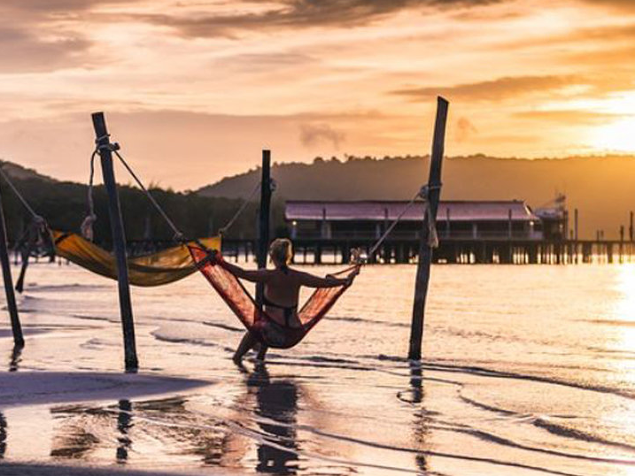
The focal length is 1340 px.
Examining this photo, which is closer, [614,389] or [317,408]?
[317,408]

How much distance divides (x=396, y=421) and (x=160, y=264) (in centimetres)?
498

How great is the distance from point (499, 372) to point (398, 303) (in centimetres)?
2068

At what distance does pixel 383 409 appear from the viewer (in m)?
10.8

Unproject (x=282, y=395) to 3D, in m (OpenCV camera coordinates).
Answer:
(-0.30, 1.35, 11.47)

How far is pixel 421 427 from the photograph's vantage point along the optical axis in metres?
9.78

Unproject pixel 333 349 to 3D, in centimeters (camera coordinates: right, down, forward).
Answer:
(22, 152, 1837)

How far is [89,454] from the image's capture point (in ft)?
26.5

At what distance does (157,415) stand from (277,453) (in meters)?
1.87

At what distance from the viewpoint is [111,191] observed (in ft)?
43.4

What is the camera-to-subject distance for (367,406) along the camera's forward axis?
10.9m

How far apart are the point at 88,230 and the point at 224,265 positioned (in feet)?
7.88

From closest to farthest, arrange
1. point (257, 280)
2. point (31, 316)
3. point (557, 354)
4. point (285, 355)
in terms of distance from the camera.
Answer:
point (257, 280) → point (285, 355) → point (557, 354) → point (31, 316)

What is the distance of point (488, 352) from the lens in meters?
19.3

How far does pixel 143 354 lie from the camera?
16.0m

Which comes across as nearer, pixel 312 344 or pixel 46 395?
pixel 46 395

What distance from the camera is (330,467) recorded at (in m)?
7.88

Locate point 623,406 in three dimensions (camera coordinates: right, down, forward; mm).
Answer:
(2715, 1496, 11961)

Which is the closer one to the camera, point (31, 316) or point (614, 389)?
point (614, 389)

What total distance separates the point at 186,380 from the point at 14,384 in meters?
1.62

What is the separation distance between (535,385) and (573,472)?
18.3 ft

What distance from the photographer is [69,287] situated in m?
43.4

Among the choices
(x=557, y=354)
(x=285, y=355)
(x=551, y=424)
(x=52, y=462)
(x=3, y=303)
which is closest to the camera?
(x=52, y=462)
